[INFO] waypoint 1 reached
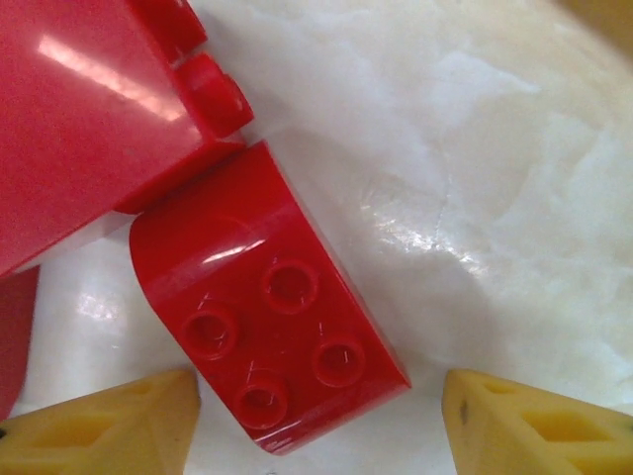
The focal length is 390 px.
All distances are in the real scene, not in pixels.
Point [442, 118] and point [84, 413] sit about 0.090m from each other.
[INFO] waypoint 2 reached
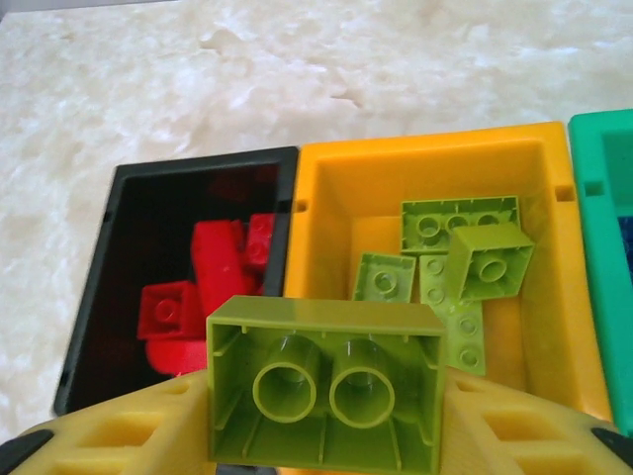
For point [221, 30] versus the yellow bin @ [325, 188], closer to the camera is the yellow bin @ [325, 188].
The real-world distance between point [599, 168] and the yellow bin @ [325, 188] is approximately 0.119m.
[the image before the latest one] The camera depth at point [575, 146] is 0.083m.
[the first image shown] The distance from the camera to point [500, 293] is 0.090m.
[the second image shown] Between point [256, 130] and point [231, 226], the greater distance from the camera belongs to point [256, 130].
